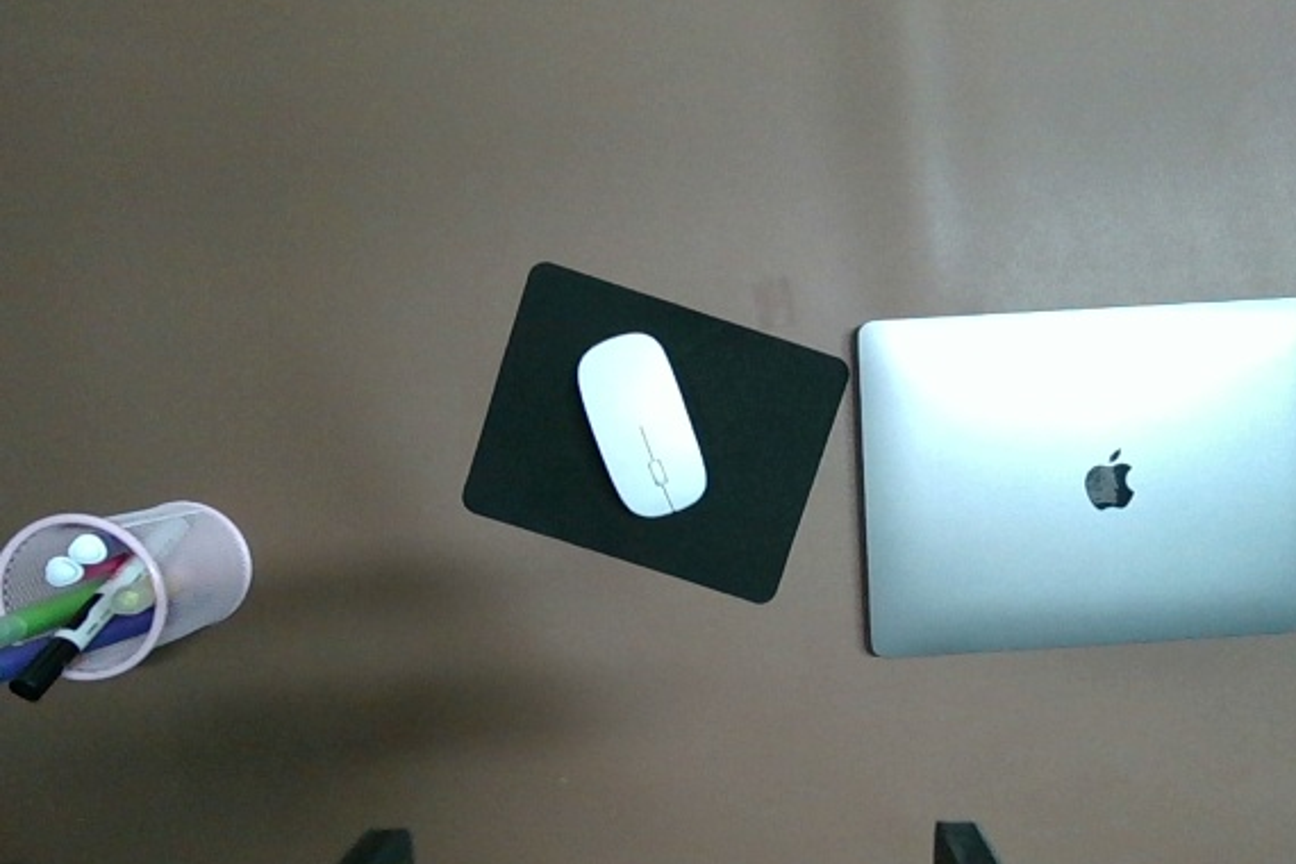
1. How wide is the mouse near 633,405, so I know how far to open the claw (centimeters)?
5.6 cm.
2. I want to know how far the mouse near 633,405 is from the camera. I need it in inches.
20.7 in.
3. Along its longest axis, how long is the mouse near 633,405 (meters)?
0.112 m.
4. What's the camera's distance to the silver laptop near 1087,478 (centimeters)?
54.7 cm.
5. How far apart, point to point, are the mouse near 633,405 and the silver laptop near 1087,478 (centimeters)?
28.4 cm.
